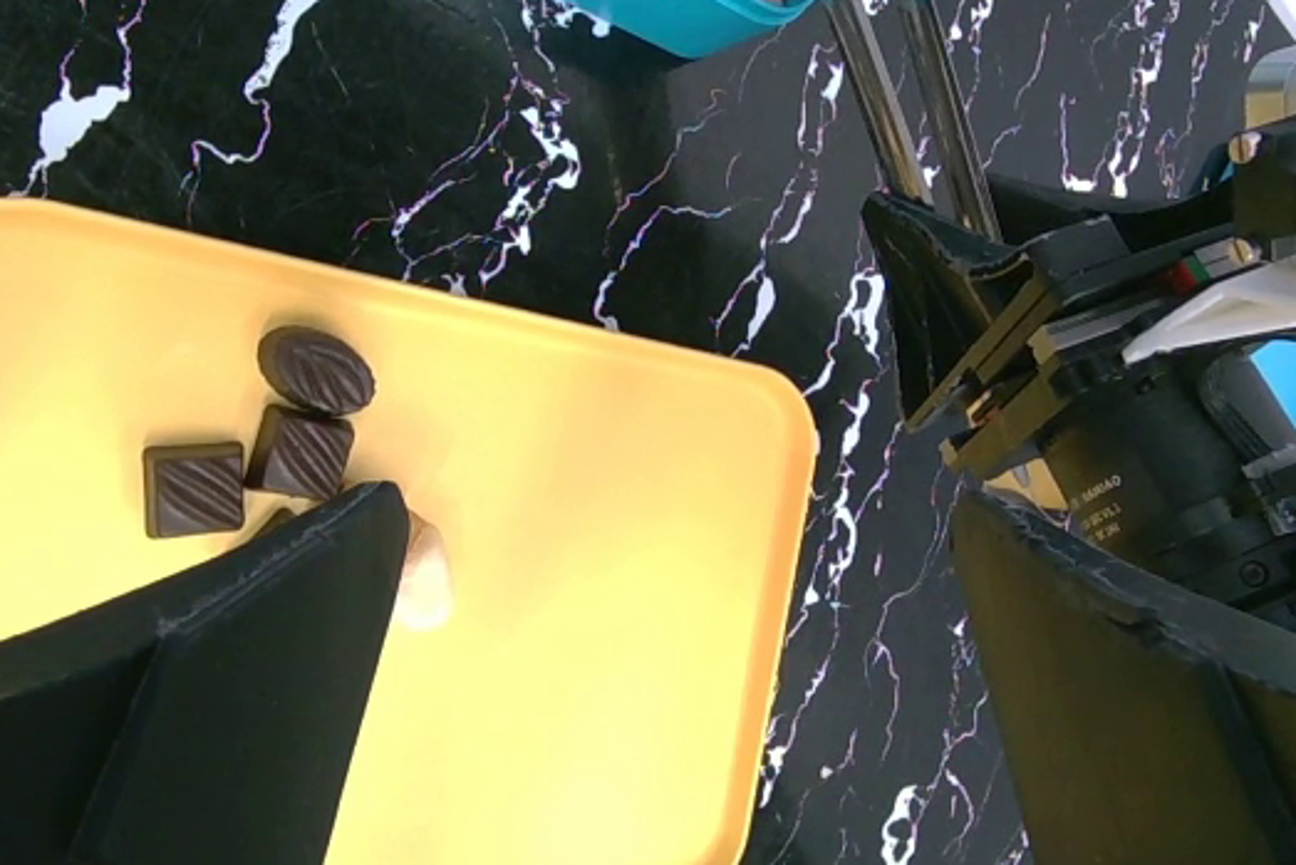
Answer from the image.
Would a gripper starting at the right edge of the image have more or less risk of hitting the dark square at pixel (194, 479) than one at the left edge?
less
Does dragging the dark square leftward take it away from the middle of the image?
yes
